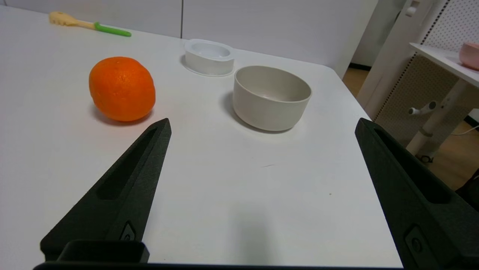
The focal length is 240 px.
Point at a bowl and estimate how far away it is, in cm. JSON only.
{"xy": [267, 109], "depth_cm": 31.8}
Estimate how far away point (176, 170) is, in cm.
25.5
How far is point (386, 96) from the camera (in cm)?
149.0
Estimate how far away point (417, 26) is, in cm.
124.7
